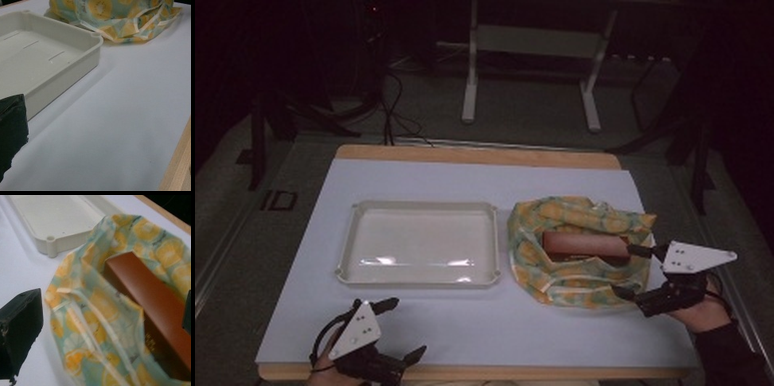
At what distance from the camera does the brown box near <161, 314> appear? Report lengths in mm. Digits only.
198

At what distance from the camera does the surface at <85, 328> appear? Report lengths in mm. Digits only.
219

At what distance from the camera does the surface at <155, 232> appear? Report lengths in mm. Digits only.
290

